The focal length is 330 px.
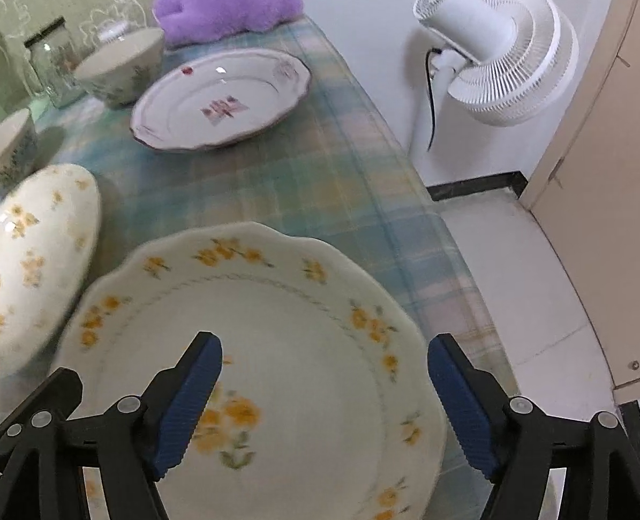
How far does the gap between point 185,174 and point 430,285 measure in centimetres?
21.2

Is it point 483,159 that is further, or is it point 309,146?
point 483,159

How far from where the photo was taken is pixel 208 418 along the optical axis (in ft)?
0.524

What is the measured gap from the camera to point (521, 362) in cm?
85.3

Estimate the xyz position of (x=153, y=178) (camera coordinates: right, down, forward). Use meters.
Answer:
(-0.147, -0.071, 0.259)

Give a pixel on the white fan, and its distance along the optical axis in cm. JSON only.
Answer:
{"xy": [503, 51], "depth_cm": 38.8}

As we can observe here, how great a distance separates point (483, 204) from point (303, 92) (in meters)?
1.089

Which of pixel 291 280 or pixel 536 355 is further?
pixel 536 355

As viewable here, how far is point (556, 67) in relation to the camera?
0.328 meters

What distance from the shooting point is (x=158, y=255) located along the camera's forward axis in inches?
7.07

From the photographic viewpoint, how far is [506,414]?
0.068m

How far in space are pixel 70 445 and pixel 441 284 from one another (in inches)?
8.03

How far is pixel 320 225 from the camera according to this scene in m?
0.225

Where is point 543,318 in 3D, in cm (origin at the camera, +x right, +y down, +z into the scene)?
(74.6, 20.1, 90.8)

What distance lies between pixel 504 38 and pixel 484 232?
80.4cm

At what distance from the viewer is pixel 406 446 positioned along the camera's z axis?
0.133 metres

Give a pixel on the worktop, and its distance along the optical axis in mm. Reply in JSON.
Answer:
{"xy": [364, 163], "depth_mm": 253}

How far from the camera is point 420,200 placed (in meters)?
0.234

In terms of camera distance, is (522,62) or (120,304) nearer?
(120,304)
